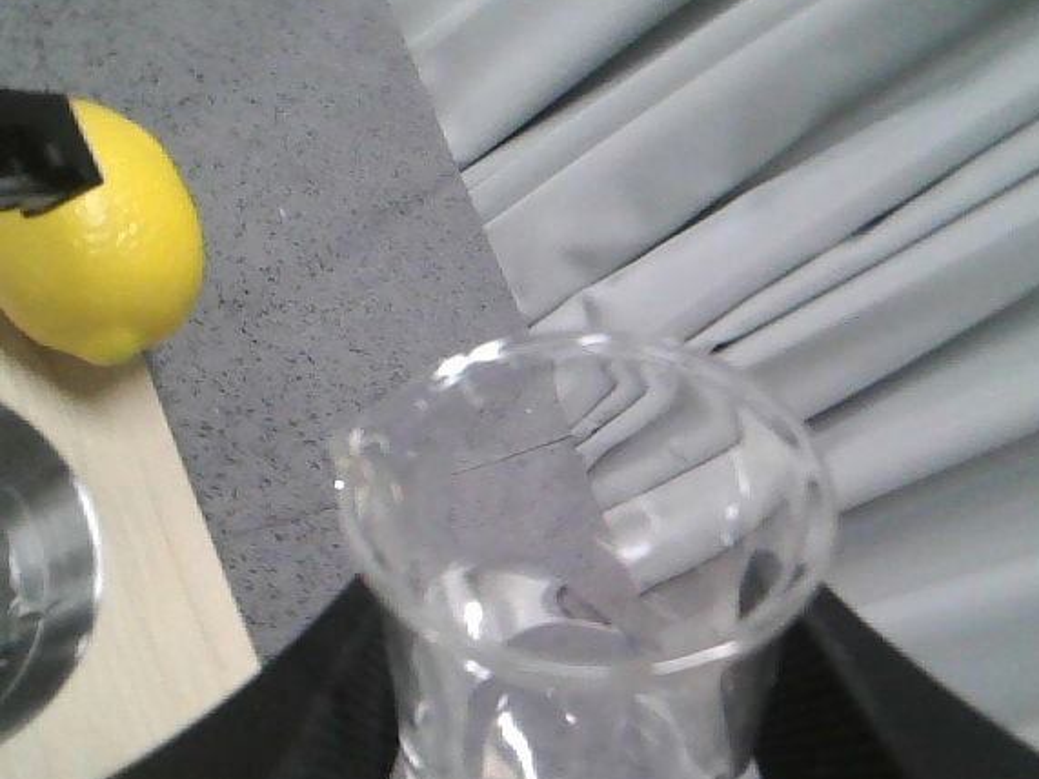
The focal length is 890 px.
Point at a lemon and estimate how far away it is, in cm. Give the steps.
Pixel: (99, 272)
Endpoints: (44, 343), (164, 152)
Size in the image = sqrt((164 - 44)^2 + (343 - 152)^2) = 226 px
Physical size ≈ 7.1 cm
Distance from the camera = focal length * physical size / size in the image = 890 * 7.1 / 226 = 28.0 cm
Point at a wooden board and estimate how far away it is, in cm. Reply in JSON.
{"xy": [168, 654], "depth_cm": 29.2}
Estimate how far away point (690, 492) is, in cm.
11.7
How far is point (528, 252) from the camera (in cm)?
62.4
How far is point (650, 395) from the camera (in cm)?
12.4
